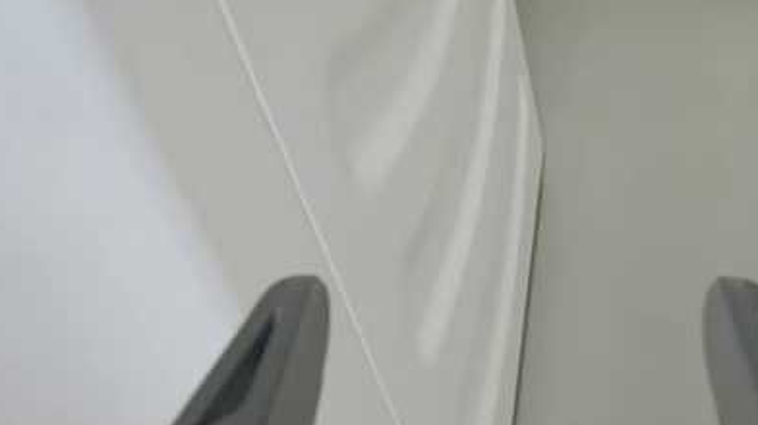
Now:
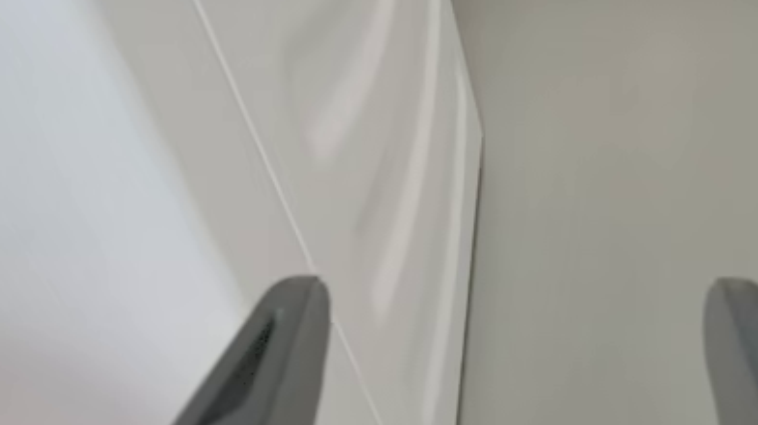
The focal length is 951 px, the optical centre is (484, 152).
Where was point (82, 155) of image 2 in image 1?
[73, 193]
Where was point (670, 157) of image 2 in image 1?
[745, 183]
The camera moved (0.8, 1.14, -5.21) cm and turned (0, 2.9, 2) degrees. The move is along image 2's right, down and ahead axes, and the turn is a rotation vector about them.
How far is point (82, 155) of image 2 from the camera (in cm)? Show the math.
In image 1: (73, 193)
Lens distortion: small
Without the rotation = (73, 193) rotated by (0, -2.9, -2) degrees = (16, 209)
Disparity in x = 16 - 82 = -66 px
Pixels from centre = 16 - 484 = -468 px
Depth = (focal length × move right - pixels from centre × move ahead) / disparity = (951 × 0.8 - (-468) × (-5.21)) / (-66) = (760.8 - 2438.28) / (-66) = -1677.48 / (-66) = 25.4 cm
